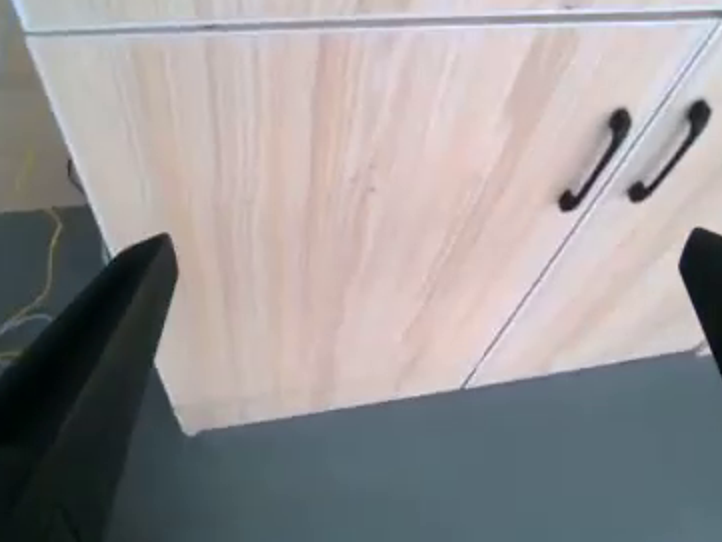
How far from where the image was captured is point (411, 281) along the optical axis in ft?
2.23

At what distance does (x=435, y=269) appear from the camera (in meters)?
0.67

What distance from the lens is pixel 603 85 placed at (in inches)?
17.70

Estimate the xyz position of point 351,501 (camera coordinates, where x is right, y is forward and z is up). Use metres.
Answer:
(-0.015, 1.076, -0.379)

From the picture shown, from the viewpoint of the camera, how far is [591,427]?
1172mm

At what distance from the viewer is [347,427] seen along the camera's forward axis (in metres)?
1.12

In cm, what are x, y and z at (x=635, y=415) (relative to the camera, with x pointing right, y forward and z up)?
(50.9, 119.0, -26.7)

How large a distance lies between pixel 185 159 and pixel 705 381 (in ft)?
3.79

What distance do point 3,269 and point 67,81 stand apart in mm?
980

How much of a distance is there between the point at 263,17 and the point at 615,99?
27.2 cm

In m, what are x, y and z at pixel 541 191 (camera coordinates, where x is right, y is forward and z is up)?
(0.158, 0.569, 0.070)

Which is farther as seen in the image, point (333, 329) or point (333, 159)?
point (333, 329)

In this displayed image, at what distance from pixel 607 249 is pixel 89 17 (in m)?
0.60

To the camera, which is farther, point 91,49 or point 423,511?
point 423,511

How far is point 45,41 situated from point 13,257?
100.2 cm

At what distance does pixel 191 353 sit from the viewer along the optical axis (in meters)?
0.74

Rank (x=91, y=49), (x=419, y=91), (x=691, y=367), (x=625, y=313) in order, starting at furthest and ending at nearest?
(x=691, y=367) → (x=625, y=313) → (x=419, y=91) → (x=91, y=49)

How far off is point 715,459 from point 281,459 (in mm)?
788

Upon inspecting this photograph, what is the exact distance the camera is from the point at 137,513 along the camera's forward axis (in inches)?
40.86

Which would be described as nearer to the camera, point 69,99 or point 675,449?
point 69,99

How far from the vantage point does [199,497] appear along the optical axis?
1.06m

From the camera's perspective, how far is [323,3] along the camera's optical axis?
332 mm

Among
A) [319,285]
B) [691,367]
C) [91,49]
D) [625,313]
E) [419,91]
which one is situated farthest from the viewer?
[691,367]
